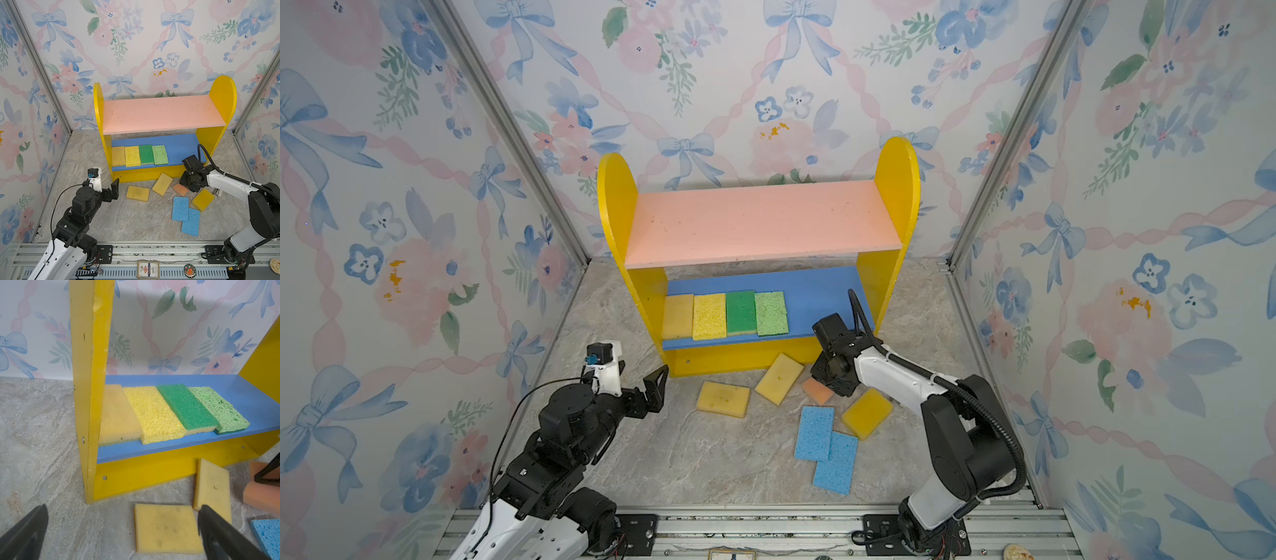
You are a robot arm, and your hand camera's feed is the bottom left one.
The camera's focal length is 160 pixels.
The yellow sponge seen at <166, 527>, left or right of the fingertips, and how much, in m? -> 0.081 m right
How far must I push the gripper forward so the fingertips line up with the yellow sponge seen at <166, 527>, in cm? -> about 10.9 cm
